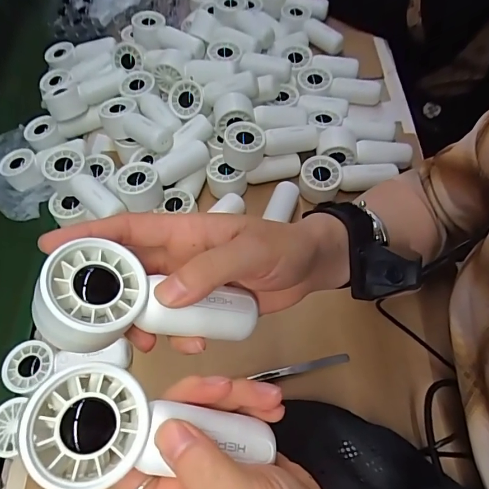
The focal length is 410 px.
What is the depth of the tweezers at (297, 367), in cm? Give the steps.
Edges: (248, 380), (348, 356)
Physical size across the line of sight ≈ 9.7 cm
Size in pixels = sqrt((348 - 248)^2 + (380 - 356)^2) = 103 px
Distance from the camera = focal length * physical size / size in pixels = 410 * 9.7 / 103 = 38.6 cm
